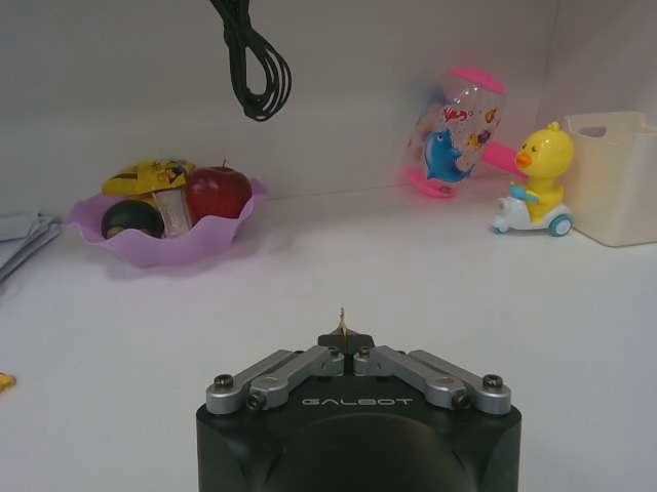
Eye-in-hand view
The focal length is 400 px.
Tell me if the surface at (606, 299) is farther away than the surface at (484, 29).
Options: Yes | No
-> No
Distance from the surface at (40, 339) to the surface at (606, 299)?
Options: 22.2 cm | 48.7 cm
-> 48.7 cm
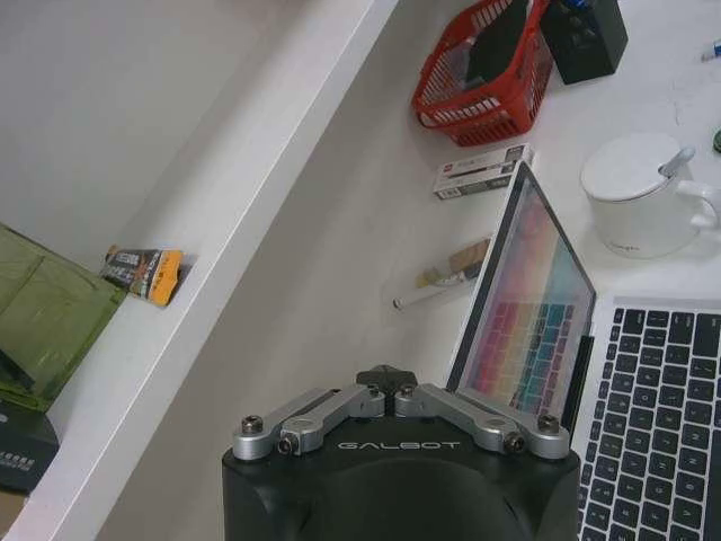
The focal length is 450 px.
Tell me if the surface at (15, 109) is farther away than the surface at (425, 54).
Options: No | Yes
-> No
Distance from the surface at (660, 33) to the surface at (605, 249)?
Options: 75.0 cm | 156.1 cm | 17.3 cm | 36.0 cm
-> 36.0 cm
